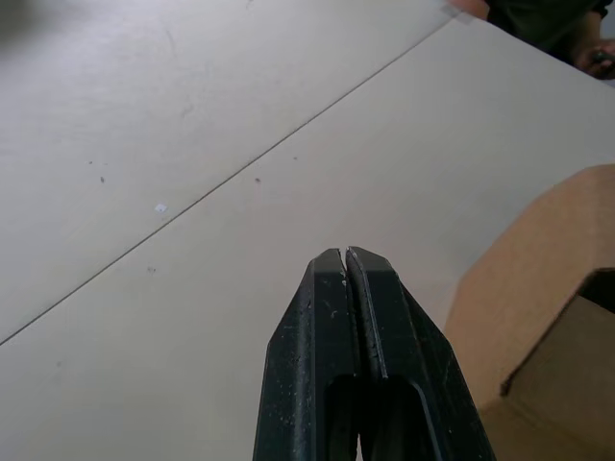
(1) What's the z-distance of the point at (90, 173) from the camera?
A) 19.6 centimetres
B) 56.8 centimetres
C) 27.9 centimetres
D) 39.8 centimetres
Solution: A)
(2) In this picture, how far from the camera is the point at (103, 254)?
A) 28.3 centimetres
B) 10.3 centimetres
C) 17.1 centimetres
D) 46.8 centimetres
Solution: C)
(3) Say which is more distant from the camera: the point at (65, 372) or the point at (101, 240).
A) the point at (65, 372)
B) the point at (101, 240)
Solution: B)
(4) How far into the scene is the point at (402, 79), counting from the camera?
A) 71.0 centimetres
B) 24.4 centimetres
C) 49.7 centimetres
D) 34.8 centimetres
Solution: D)
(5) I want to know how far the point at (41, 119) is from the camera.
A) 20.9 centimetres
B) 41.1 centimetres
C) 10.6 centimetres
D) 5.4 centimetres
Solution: A)
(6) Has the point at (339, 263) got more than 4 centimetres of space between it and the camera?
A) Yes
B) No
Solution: A)
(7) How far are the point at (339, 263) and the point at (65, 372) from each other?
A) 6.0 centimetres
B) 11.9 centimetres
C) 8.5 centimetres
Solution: B)
